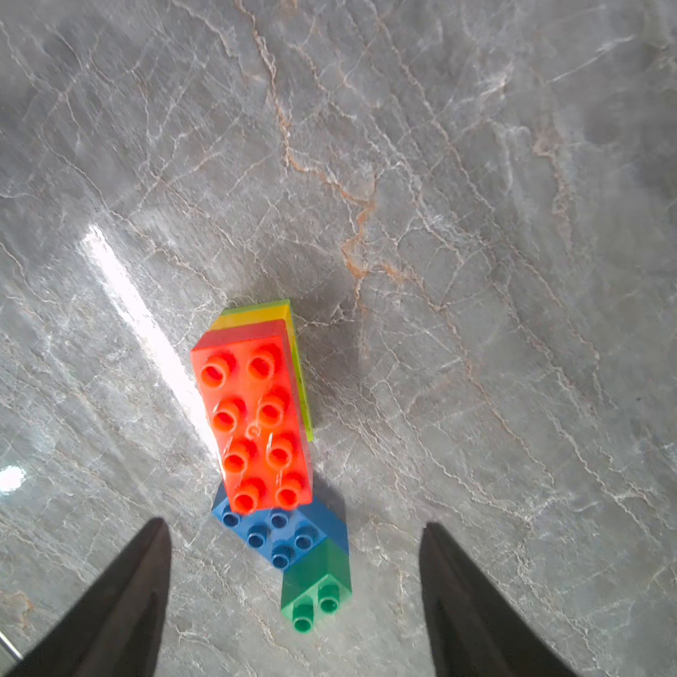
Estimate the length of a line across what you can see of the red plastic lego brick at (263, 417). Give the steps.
Physical size ≈ 3.2 cm
Edges: (211, 427), (300, 411)
Apparent size = √((300 - 211)² + (427 - 411)²) = 90 px
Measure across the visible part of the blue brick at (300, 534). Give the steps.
Physical size ≈ 6.4 cm
Edges: (220, 521), (347, 543)
Apparent size = √((347 - 220)² + (543 - 521)²) = 129 px
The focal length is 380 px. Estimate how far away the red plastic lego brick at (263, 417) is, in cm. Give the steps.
Distance = focal length × physical size / apparent size = 380 × 3.2 / 90 = 13.5 cm
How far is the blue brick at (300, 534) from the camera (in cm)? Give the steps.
Distance = focal length × physical size / apparent size = 380 × 6.4 / 129 = 18.9 cm
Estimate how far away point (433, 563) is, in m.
0.087
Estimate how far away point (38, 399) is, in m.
0.191
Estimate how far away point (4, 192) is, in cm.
16.3
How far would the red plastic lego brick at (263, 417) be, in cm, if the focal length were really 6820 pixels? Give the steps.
Distance = focal length × physical size / apparent size = 6820 × 3.2 / 90 = 242.5 cm
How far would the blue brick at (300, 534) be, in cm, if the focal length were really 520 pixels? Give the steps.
Distance = focal length × physical size / apparent size = 520 × 6.4 / 129 = 25.8 cm
